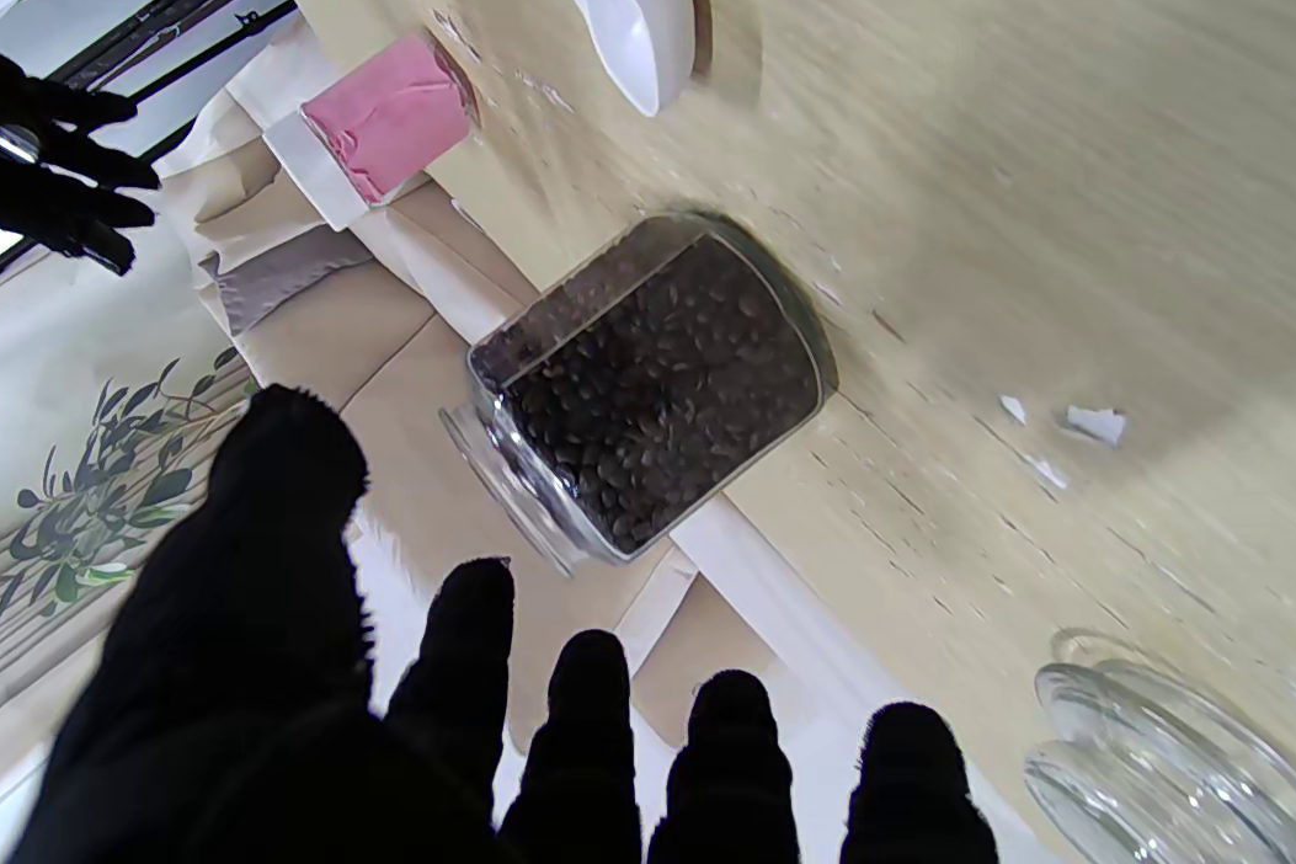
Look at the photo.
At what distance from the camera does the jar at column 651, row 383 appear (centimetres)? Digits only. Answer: 25.4
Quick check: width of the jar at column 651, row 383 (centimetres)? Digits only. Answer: 14.5
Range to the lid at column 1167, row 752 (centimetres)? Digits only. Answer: 20.1
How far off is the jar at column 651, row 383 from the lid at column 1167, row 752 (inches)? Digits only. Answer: 7.8
